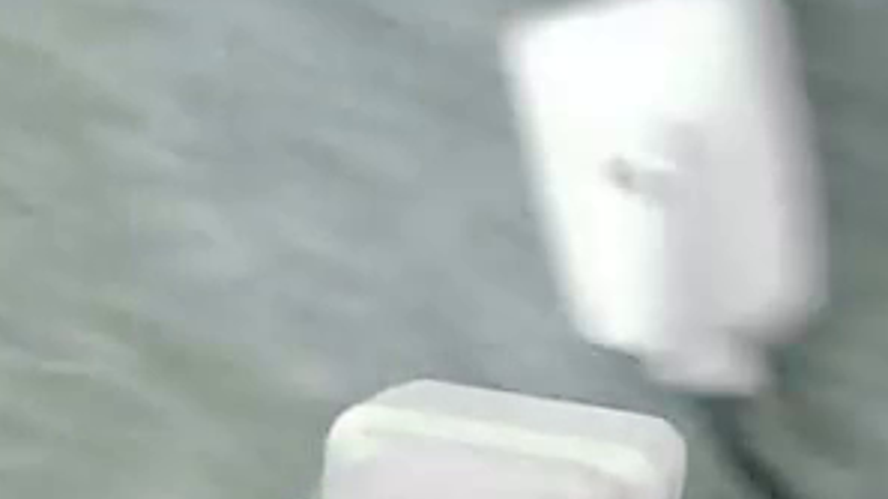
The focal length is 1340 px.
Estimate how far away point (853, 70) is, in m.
0.206
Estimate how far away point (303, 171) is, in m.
0.209
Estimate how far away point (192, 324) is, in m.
0.213
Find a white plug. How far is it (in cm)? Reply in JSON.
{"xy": [656, 88], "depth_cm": 19.3}
